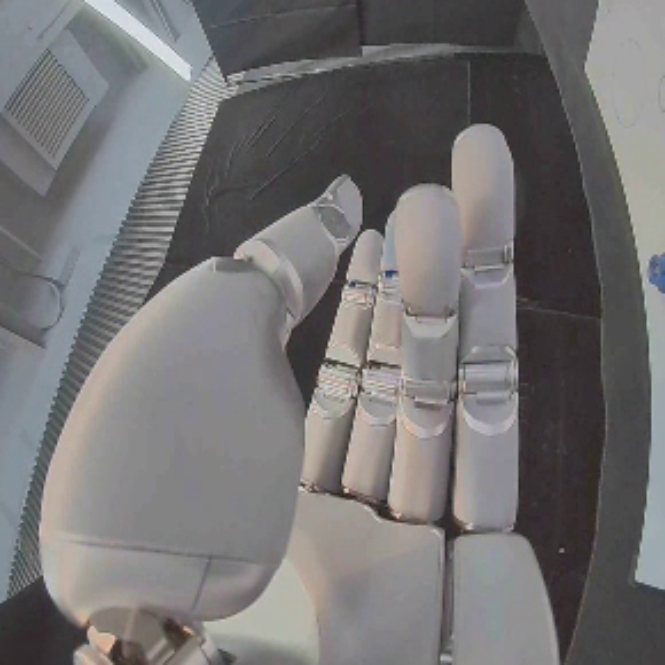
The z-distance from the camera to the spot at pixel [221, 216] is 1.031 metres.
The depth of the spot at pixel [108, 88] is 1.365 metres.
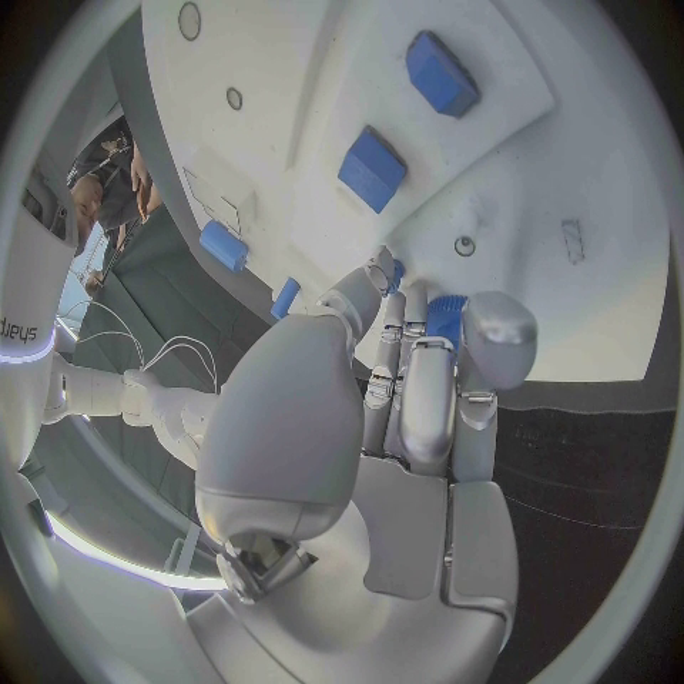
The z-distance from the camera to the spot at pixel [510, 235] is 0.063 metres.
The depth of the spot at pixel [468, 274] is 0.092 metres.
